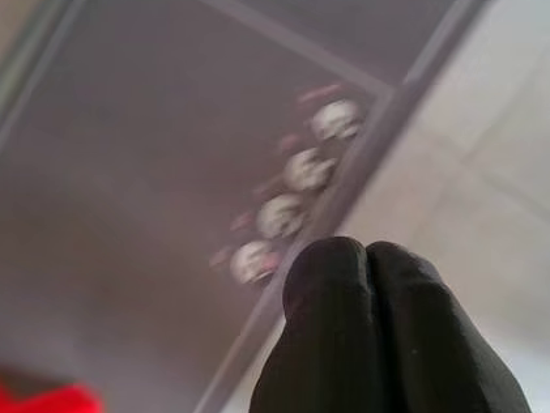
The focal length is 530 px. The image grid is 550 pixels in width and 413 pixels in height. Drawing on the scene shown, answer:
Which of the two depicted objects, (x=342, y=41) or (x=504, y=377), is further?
(x=342, y=41)

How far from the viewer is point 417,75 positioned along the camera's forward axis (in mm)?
608

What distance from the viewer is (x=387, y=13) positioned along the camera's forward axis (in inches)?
24.37

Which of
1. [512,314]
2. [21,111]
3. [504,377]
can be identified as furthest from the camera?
[21,111]

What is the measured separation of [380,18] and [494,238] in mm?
287

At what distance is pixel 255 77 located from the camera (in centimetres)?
63.9

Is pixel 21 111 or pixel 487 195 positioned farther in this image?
pixel 21 111

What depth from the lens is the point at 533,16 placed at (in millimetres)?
589

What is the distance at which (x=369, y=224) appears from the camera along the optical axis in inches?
23.75

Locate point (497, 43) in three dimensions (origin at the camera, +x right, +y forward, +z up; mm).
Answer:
(256, 595, 188)

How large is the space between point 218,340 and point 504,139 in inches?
15.96

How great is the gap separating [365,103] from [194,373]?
0.375 m

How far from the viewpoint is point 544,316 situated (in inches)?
22.10

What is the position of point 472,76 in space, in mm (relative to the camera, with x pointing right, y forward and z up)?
(227, 597, 150)

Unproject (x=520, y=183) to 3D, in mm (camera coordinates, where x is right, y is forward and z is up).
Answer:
(278, 578, 26)

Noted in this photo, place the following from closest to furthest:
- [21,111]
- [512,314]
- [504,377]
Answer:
[504,377], [512,314], [21,111]

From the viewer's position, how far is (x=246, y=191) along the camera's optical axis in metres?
0.629

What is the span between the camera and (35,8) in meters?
0.710

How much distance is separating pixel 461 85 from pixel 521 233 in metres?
0.183

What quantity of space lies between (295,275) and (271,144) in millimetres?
544

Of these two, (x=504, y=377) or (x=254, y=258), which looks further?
(x=254, y=258)

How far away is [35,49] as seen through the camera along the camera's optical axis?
70.7 cm

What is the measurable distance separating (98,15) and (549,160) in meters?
0.571
